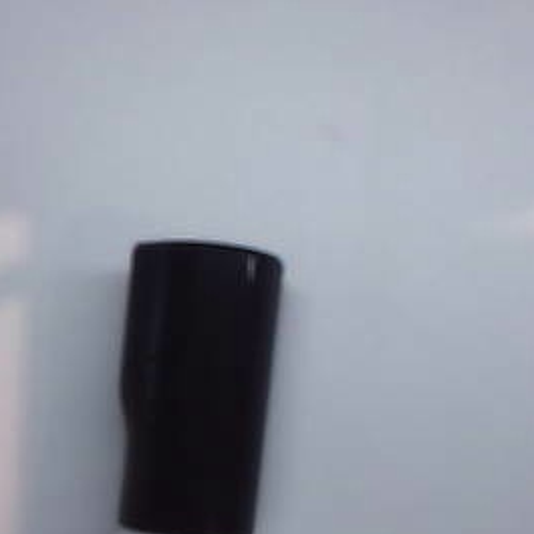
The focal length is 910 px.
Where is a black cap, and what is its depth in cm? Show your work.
Location: (202, 299)
Edges: (122, 382), (266, 397)
Span in the image = sqrt((266 - 122)**2 + (397 - 382)**2) = 145 px
Physical span ~ 1.5 cm
Depth = focal length * physical span / span in the image = 910 * 1.5 / 145 = 9.4 cm
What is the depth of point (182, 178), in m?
0.112
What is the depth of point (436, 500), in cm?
10.9
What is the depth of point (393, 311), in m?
0.111
